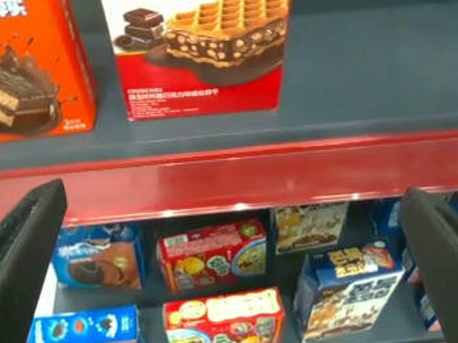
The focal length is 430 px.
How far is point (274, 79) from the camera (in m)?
0.26
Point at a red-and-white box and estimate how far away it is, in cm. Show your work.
Location: (200, 32)
Edge pixels: (114, 50), (284, 50)
Span in the image = 284 - 114 = 170 px
True span ≈ 9.4 cm
Distance from the camera = focal length · true span / span in the image = 430 · 9.4 / 170 = 23.8 cm
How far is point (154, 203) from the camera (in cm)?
27.5
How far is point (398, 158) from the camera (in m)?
0.27
